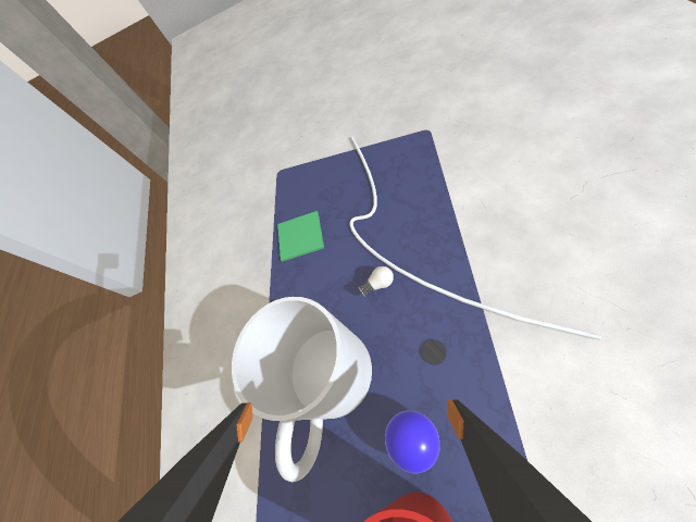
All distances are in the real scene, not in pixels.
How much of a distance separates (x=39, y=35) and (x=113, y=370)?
1276mm

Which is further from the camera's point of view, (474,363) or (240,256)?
(240,256)

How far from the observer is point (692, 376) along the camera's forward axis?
0.686ft

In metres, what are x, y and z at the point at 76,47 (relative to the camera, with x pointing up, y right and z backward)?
(0.794, -1.008, -1.112)

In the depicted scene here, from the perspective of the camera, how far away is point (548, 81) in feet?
1.183

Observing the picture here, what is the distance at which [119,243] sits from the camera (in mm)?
1442

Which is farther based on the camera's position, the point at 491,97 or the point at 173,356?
the point at 491,97

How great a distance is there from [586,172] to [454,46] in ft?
0.918

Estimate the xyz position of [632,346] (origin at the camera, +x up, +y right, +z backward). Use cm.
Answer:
(-6.4, 21.4, -22.6)

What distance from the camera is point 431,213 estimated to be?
0.325 metres

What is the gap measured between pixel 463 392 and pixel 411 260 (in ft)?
0.419

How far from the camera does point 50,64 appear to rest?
1087 mm

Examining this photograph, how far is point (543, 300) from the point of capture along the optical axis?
0.841ft

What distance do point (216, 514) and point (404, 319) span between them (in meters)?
0.231

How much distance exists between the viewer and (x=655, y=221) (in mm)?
259

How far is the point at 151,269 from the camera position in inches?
59.70

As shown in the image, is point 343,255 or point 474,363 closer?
point 474,363
